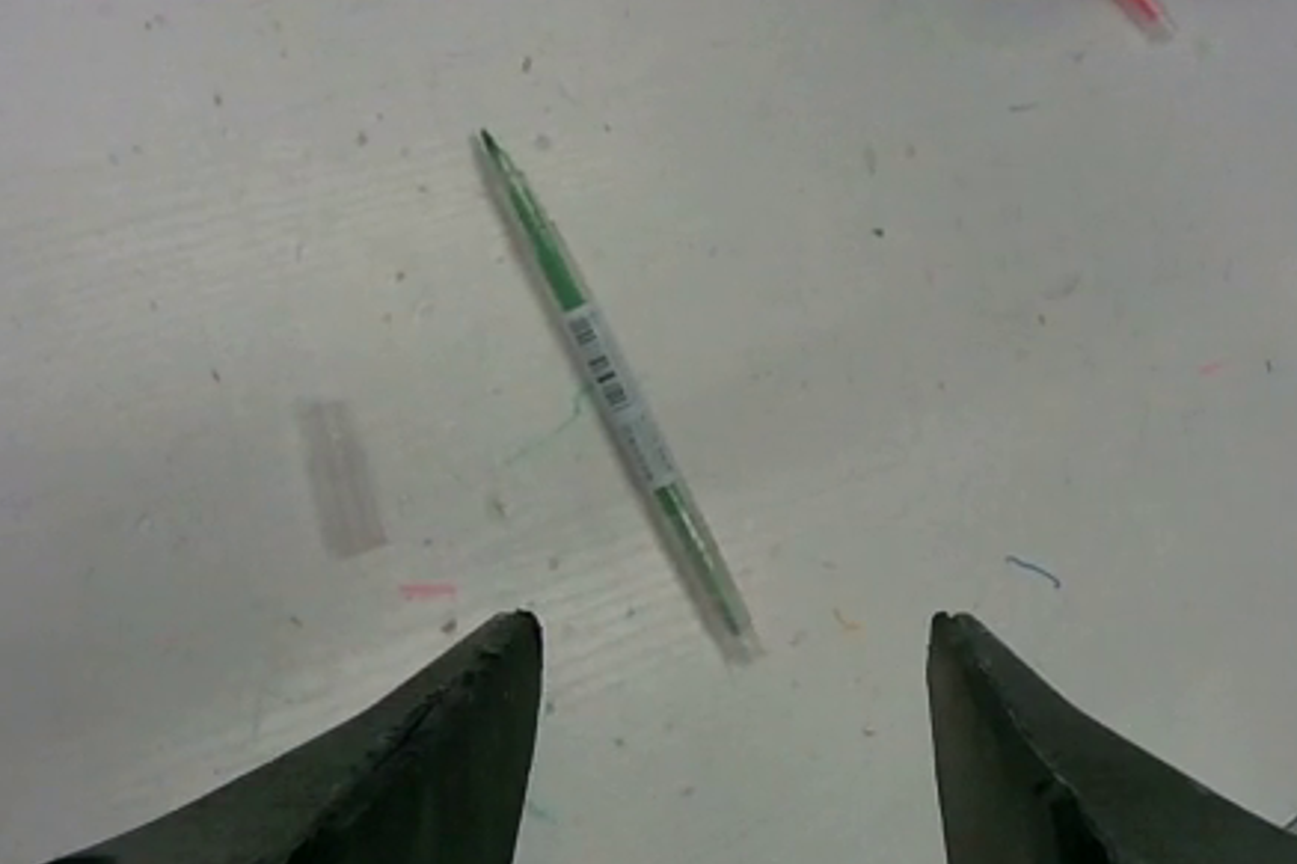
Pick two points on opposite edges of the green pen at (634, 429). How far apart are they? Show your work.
Physical size ≈ 14.7 cm
Opposite edges: (485, 130), (749, 659)
Apparent size = √((749 - 485)² + (659 - 130)²) = 591 px
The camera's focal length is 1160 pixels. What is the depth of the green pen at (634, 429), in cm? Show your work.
Depth = focal length · physical size / apparent size = 1160 · 14.7 / 591 = 28.9 cm
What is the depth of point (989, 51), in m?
0.354
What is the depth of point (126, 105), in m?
0.231
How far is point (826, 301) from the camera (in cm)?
32.0
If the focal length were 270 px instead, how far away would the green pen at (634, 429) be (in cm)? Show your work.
Depth = focal length · physical size / apparent size = 270 · 14.7 / 591 = 6.7 cm
